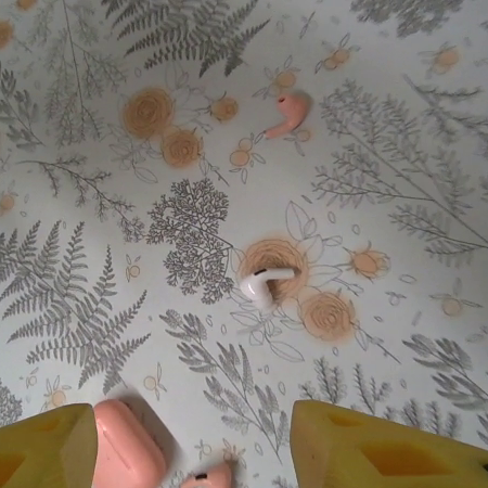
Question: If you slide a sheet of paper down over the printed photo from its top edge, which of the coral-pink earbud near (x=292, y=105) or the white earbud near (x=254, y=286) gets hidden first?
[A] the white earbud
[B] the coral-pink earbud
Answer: [B] the coral-pink earbud

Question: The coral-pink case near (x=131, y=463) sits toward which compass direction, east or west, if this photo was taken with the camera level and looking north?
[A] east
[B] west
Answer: [B] west

